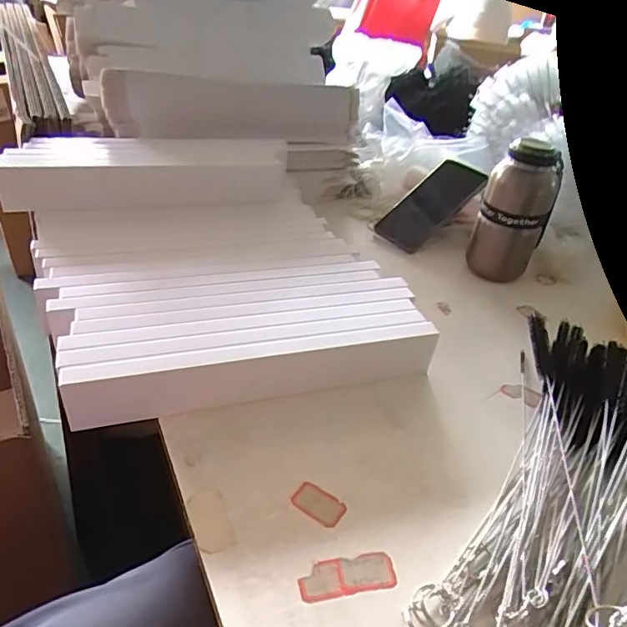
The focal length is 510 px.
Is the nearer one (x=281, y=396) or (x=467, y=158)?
(x=281, y=396)

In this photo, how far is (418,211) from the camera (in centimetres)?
69.6

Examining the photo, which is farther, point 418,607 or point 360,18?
point 360,18

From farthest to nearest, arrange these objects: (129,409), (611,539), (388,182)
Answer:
(388,182) > (129,409) > (611,539)

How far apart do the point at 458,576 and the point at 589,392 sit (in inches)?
8.29

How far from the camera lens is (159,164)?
0.568m

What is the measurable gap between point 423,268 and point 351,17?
1.102 meters

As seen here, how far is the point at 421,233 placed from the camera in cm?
68.0

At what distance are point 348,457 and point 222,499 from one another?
10.3 centimetres

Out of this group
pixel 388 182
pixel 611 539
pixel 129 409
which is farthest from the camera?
pixel 388 182

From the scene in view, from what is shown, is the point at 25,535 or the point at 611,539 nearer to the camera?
the point at 611,539

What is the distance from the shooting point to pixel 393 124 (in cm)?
78.5

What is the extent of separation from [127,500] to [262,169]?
0.678m

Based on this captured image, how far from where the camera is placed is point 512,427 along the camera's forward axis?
0.433 meters

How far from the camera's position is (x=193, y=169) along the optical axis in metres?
0.598

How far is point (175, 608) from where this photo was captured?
320 mm

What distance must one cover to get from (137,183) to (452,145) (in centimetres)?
45.8

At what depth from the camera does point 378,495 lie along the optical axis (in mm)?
377

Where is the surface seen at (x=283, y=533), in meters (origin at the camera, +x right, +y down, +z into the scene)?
(-0.020, 0.147, 0.343)

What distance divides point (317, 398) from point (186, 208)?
0.301 meters

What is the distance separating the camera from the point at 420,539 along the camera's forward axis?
35.0cm

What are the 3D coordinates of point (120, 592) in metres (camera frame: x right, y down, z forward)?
(-0.125, 0.181, 0.332)

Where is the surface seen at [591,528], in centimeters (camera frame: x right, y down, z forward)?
(18.7, 14.5, 34.6)
